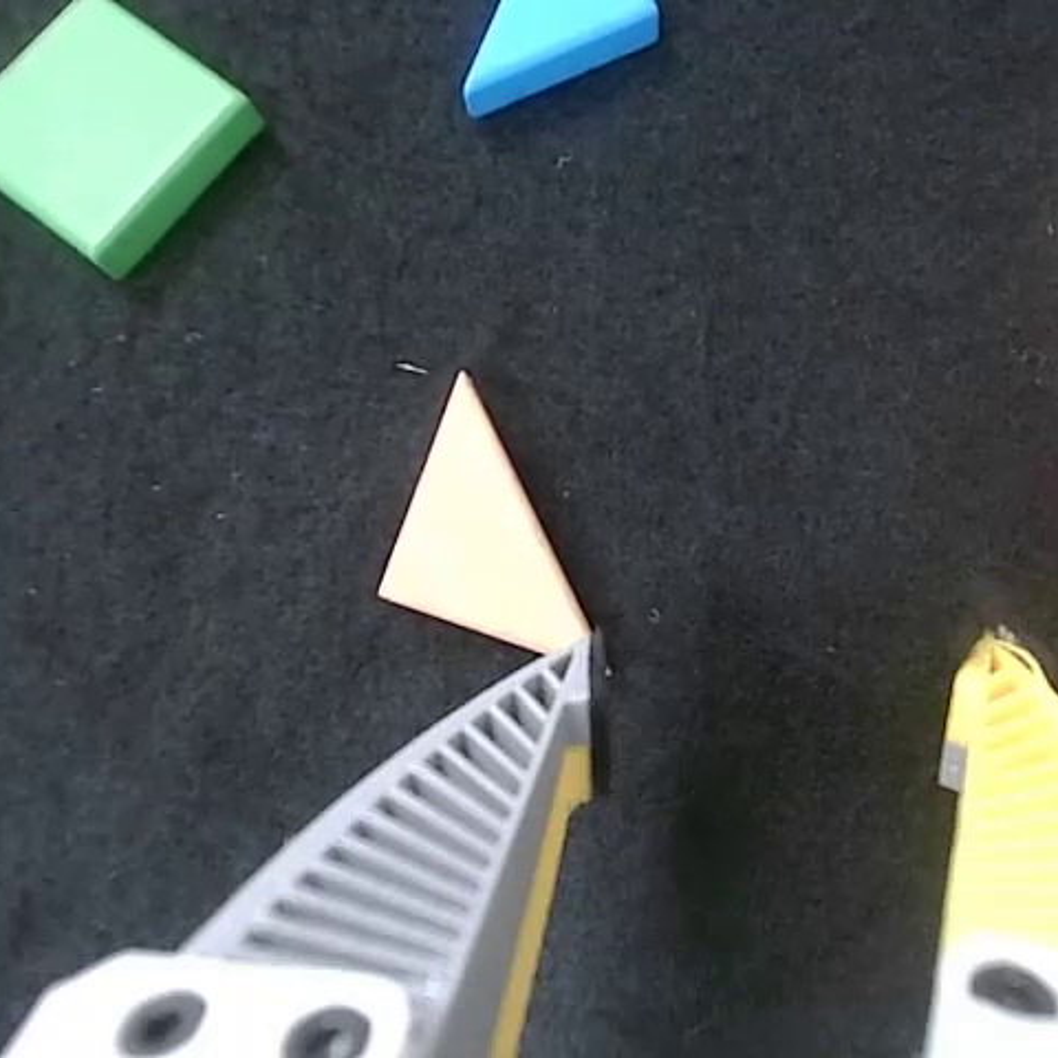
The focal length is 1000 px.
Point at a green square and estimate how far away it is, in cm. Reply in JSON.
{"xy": [111, 128], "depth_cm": 15.5}
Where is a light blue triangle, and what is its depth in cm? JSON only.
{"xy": [558, 42], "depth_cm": 16.0}
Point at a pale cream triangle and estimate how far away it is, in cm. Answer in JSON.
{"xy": [479, 541], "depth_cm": 14.1}
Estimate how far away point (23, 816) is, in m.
0.143
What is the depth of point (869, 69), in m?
0.164
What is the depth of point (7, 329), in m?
0.158
